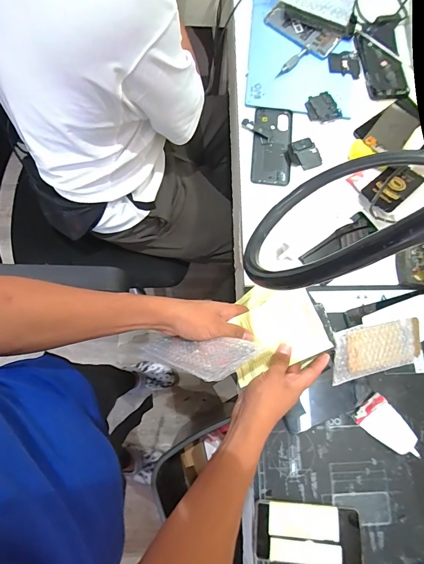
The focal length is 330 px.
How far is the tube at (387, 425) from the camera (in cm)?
53.4
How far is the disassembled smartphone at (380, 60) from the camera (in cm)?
68.5
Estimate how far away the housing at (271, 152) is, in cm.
64.5
